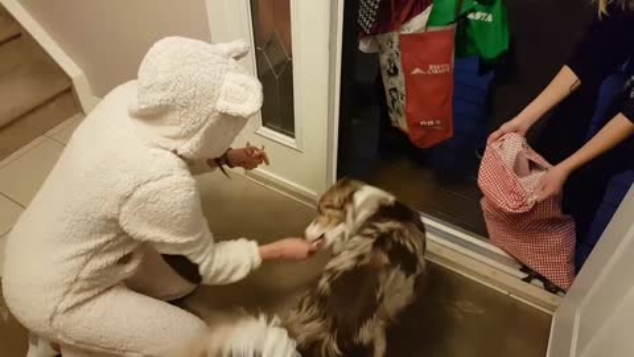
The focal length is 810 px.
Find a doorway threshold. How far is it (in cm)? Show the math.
Position in the image: (484, 263)
Edges: (420, 216), (556, 307)
Size in the image = √((556 - 420)² + (307 - 216)²) = 164 px
Actual size ≈ 51.9 cm
Depth = focal length · actual size / size in the image = 810 · 51.9 / 164 = 256.3 cm
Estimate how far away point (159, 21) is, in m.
2.670
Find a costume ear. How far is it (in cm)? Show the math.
Position in the image: (239, 95)
Edges: (217, 107), (260, 83)
Size in the image = √((260 - 217)² + (107 - 83)²) = 49 px
Actual size ≈ 11.1 cm
Depth = focal length · actual size / size in the image = 810 · 11.1 / 49 = 183.5 cm
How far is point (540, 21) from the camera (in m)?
3.003
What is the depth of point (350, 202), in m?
2.157
